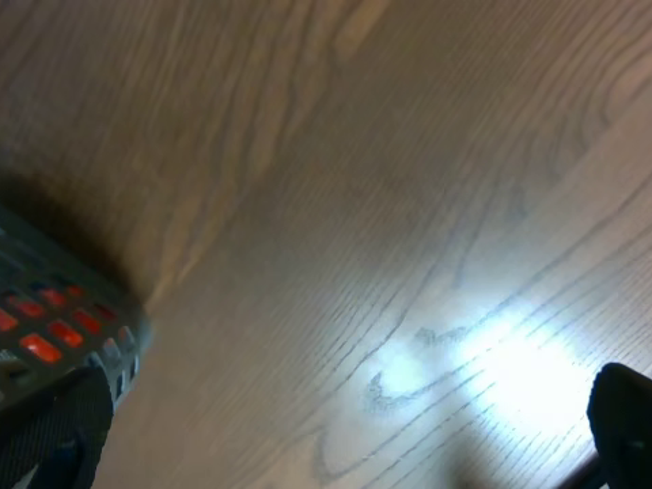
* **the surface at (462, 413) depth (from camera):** 382mm
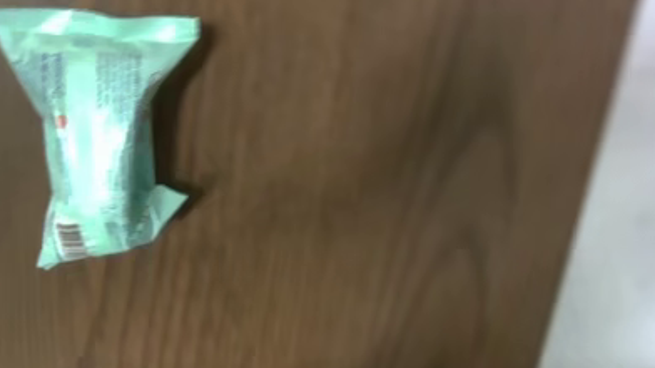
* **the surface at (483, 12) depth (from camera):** 344mm
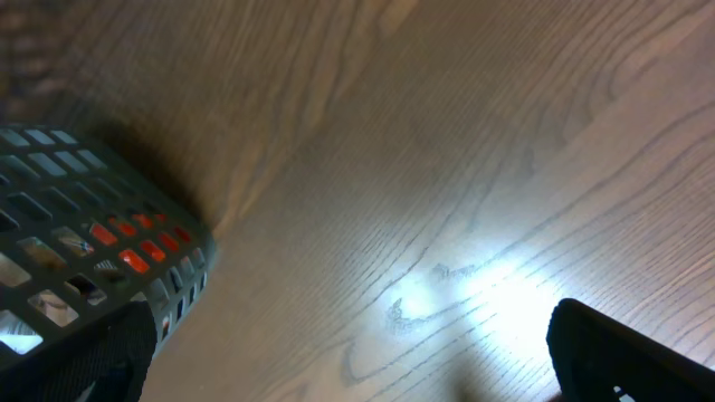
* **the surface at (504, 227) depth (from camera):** 347mm
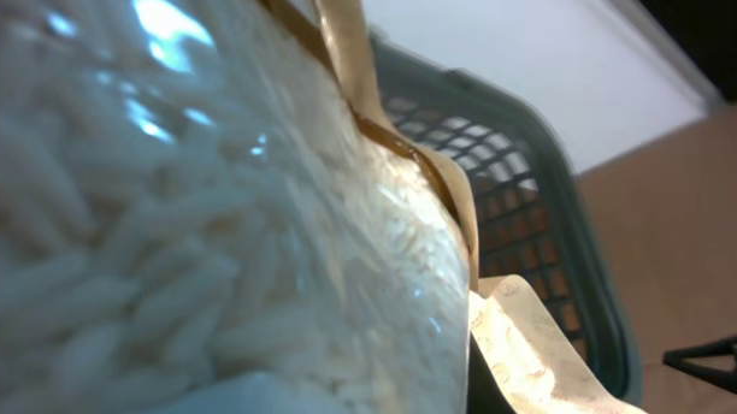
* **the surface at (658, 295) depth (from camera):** 723mm
